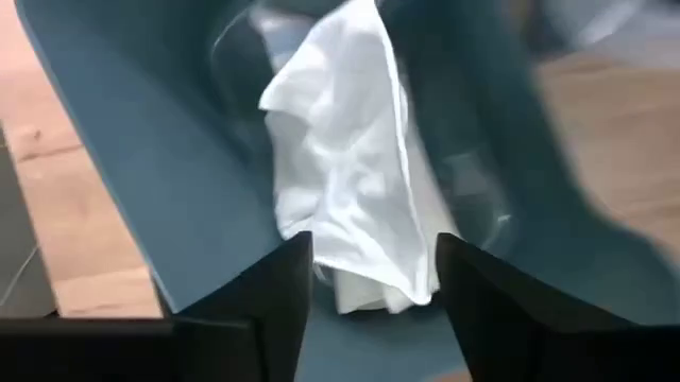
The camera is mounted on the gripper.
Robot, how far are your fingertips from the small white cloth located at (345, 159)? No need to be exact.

94 millimetres.

